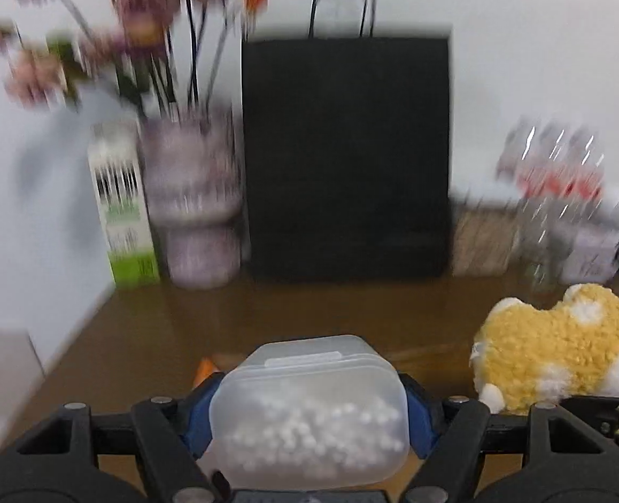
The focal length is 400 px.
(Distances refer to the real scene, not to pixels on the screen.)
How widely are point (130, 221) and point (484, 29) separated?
599 mm

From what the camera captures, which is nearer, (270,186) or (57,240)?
(270,186)

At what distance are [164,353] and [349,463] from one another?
1.148 feet

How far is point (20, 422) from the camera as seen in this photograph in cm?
29.1

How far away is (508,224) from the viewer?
0.509 m

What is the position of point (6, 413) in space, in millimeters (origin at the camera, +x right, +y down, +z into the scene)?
(-872, 442, 828)

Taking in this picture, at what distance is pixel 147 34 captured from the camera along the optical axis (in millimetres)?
337

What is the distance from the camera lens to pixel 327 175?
48.9cm

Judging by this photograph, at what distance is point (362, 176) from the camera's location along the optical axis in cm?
48.7

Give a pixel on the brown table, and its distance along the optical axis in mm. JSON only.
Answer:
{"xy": [294, 310], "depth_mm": 477}

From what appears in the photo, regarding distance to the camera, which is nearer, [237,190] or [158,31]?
[158,31]

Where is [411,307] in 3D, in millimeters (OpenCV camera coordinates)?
(124, 67, 472)

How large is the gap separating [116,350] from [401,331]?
32.3 centimetres

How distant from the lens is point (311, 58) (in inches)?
17.43

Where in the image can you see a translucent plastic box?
(310, 415)

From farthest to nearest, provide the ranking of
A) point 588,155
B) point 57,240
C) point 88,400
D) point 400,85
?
point 57,240, point 588,155, point 400,85, point 88,400

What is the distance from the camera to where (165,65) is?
1.282ft

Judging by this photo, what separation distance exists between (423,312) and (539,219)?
0.773ft

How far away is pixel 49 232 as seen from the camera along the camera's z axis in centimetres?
63.5
